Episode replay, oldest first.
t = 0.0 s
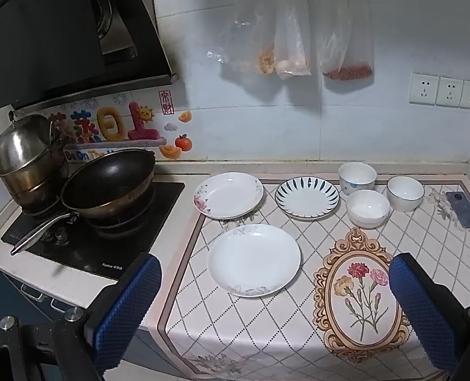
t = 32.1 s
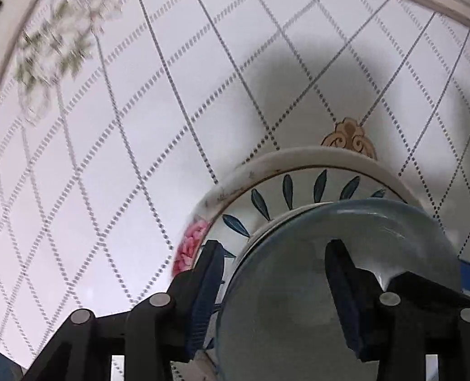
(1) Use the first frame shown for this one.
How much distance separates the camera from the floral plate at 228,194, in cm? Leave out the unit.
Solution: 84.7
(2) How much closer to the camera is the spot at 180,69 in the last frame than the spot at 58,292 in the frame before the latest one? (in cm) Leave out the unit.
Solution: 37.9
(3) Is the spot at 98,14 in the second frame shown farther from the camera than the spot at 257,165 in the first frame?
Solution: no
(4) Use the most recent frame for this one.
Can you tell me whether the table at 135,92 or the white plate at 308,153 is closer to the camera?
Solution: white plate
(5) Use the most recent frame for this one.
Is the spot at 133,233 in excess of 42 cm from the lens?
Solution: no
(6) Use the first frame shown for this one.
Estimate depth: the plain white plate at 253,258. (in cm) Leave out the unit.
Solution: 64.0
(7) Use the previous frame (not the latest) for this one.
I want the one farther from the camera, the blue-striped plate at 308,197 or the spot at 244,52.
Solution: blue-striped plate at 308,197
